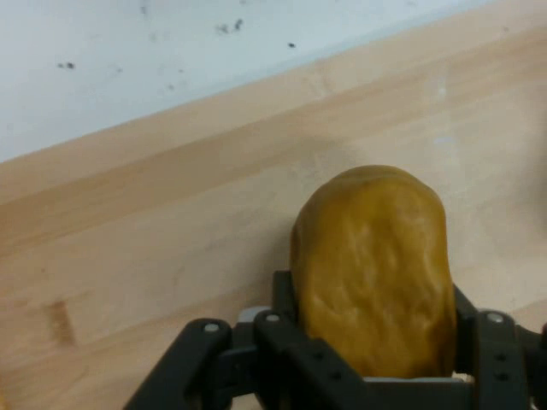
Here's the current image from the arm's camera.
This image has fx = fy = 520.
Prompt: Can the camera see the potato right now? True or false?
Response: true

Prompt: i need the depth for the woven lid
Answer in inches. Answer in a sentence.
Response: The camera can't see the woven lid from here.

